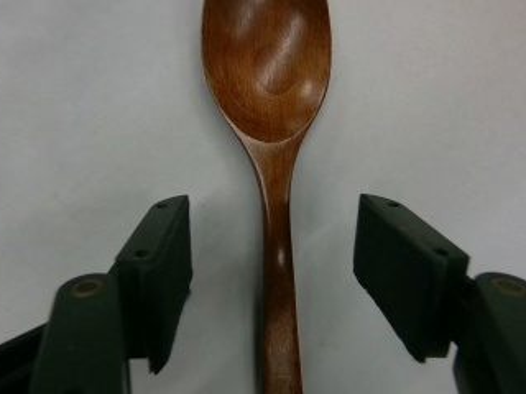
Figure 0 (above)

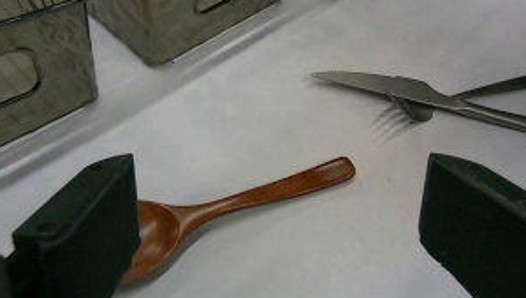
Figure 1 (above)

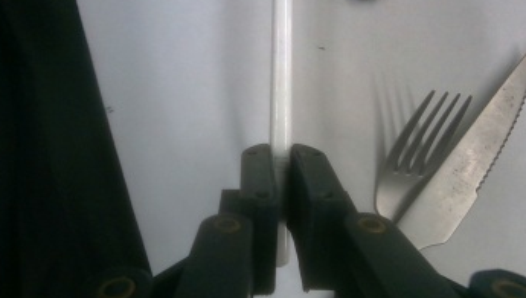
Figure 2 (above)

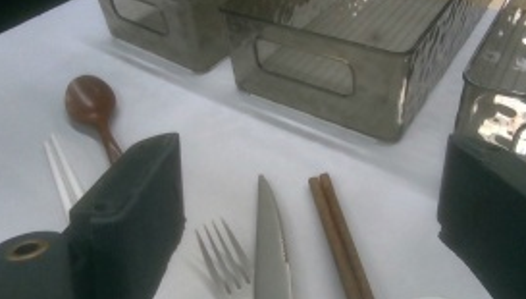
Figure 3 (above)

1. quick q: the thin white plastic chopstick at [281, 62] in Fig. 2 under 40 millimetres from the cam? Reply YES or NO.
NO
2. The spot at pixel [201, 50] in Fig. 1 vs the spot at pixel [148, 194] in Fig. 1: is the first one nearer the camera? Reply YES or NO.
NO
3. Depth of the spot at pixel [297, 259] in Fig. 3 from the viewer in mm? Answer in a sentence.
The spot at pixel [297, 259] in Fig. 3 sits about 245 millimetres away.
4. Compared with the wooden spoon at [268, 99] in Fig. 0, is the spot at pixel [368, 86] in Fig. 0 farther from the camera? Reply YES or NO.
YES
